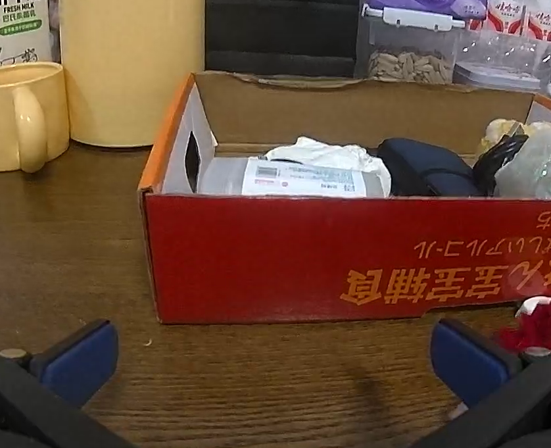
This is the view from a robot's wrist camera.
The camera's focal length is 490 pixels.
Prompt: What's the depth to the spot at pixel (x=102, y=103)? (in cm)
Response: 40.3 cm.

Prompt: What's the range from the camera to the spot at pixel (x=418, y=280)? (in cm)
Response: 22.5 cm.

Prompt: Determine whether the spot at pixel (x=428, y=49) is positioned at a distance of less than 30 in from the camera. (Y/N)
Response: Y.

